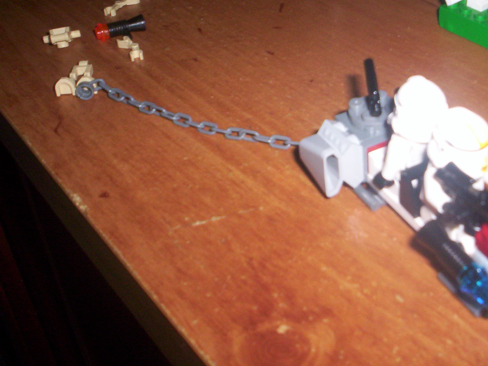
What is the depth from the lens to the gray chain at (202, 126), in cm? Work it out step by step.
Edge pixels: (77, 85), (291, 146)
True span parallel to the image plane ≈ 8.0 cm
Span in the image = √((291 − 77)² + (146 − 85)²) = 223 px
Focal length ≈ 710 px
Depth = focal length × true span / span in the image = 710 × 8.0 / 223 = 25.5 cm
